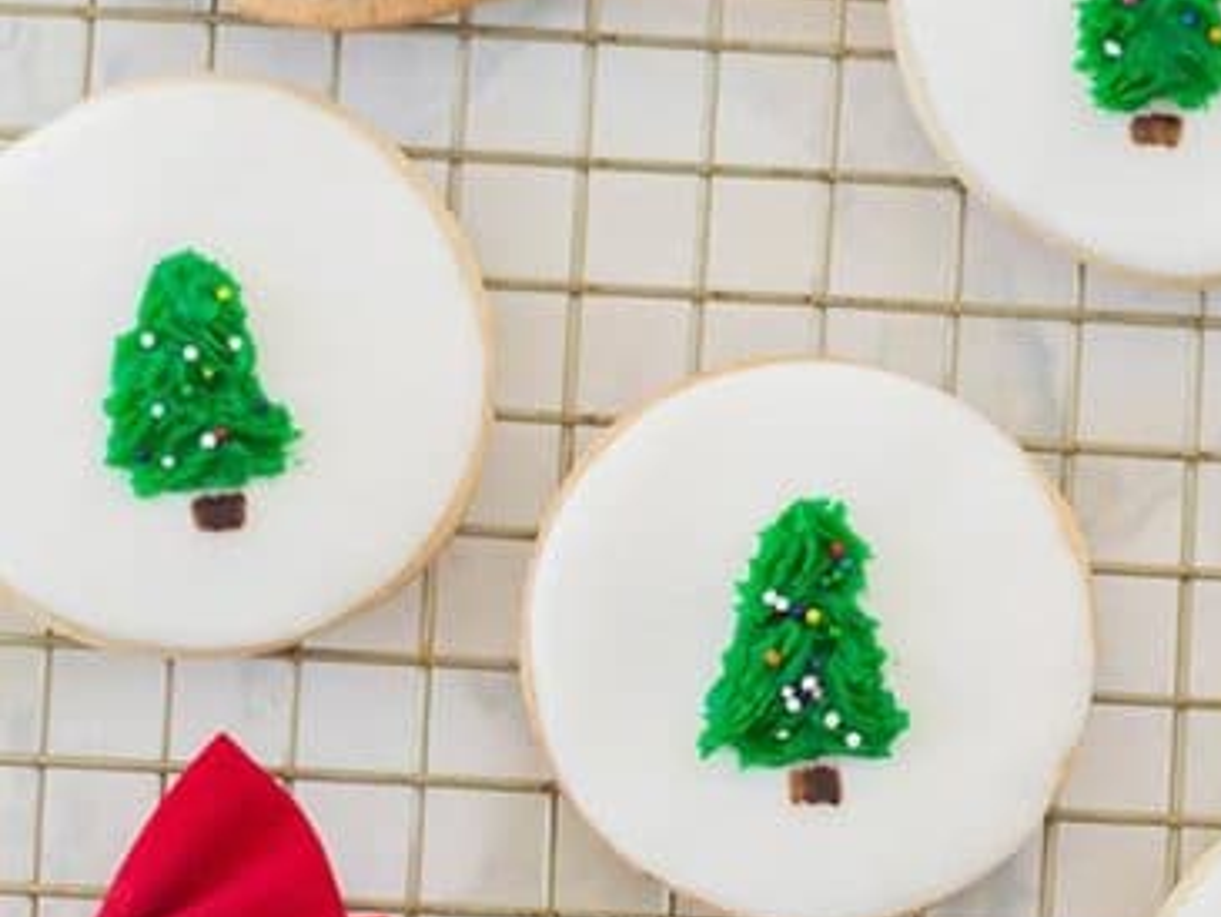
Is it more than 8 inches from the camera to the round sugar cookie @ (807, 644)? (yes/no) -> yes
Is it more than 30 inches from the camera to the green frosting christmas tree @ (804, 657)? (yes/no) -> no
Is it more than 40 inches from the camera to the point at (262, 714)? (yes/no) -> no
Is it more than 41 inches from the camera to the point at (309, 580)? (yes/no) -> no
